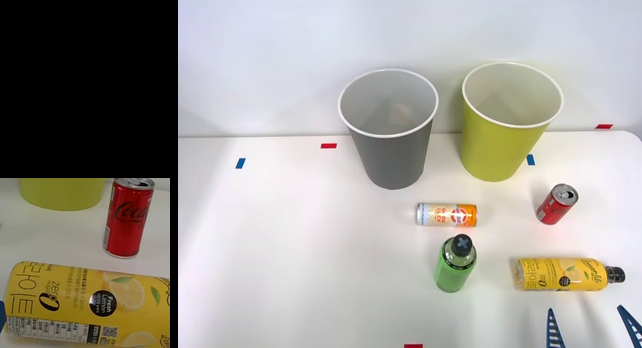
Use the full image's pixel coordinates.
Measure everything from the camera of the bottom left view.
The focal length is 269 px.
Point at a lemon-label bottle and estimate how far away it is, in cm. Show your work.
Position in the image: (106, 310)
Edge pixels: (101, 344), (109, 272)
Size in the image = √((109 − 101)² + (344 − 272)²) = 72 px
Real size ≈ 6.0 cm
Distance = focal length × real size / size in the image = 269 × 6.0 / 72 = 22.4 cm
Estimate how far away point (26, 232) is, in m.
0.388
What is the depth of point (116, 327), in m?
0.210
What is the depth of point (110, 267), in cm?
34.5
